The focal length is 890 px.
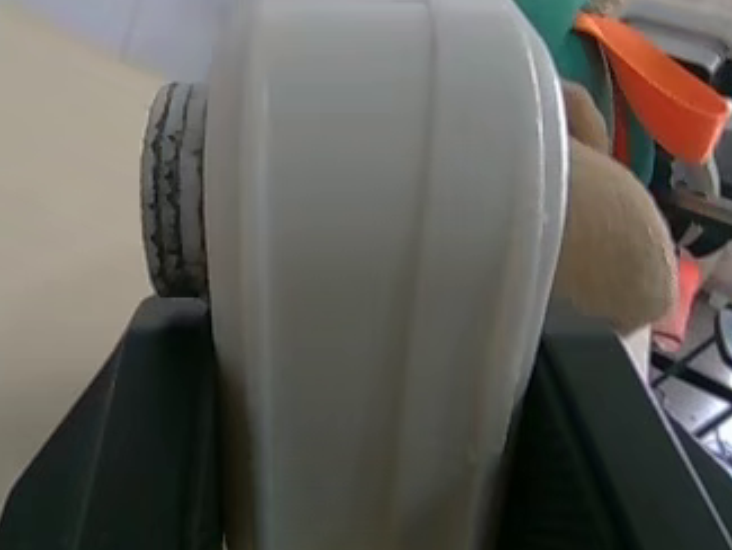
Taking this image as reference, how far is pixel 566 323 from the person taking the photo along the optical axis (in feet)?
0.260

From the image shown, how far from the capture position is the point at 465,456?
7.3 centimetres

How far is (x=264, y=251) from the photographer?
0.215 feet

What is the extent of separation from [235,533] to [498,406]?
0.026 metres

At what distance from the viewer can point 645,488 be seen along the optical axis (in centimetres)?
6.3

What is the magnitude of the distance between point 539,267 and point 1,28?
836 mm

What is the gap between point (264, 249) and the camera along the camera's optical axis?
0.066 m

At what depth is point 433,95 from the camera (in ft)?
0.215

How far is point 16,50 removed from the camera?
0.763 metres

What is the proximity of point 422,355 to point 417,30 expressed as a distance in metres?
0.025

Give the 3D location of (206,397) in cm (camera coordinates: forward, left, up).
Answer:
(6.9, 1.3, -1.0)

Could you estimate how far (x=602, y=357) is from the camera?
75 mm

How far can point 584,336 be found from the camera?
0.077 meters

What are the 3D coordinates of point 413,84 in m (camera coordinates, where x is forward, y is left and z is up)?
(0.065, -0.003, 0.014)

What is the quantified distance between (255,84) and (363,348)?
22mm

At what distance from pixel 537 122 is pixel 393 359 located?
2.1 cm

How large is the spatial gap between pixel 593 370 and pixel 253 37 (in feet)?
0.123

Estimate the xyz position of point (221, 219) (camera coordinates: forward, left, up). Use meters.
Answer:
(0.068, 0.011, 0.004)
